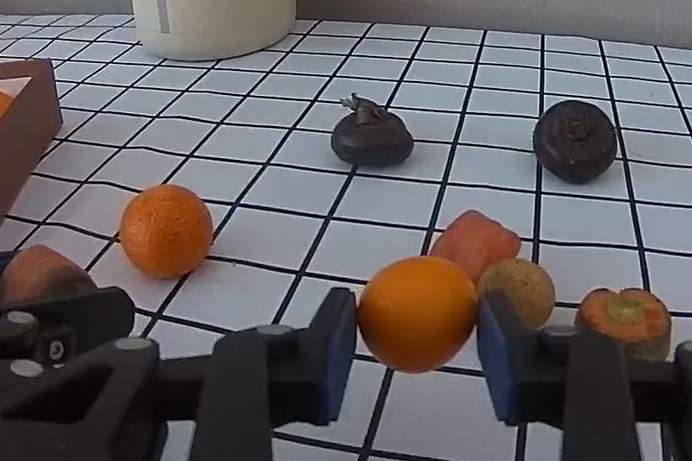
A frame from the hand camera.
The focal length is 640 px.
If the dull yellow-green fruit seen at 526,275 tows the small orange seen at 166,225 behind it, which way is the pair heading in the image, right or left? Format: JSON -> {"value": "right"}
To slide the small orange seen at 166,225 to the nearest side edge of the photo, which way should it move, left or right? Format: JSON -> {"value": "left"}
